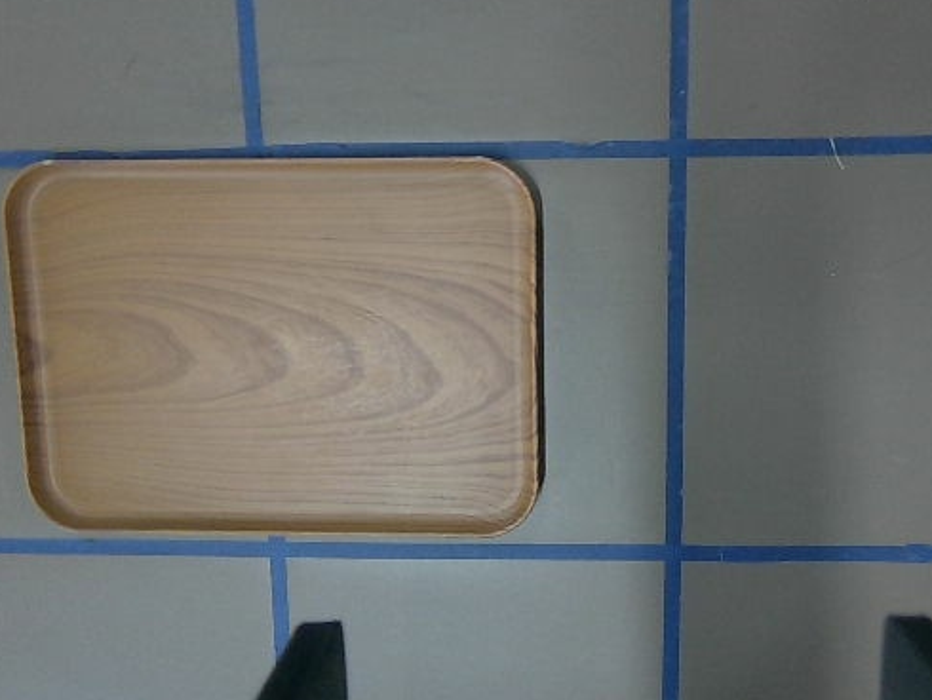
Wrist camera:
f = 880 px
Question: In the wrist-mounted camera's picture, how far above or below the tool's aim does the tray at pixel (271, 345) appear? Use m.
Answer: Up: 0.004 meters

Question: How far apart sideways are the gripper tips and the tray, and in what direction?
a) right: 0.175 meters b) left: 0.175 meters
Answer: b)

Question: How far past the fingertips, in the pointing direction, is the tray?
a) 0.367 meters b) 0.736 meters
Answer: a)

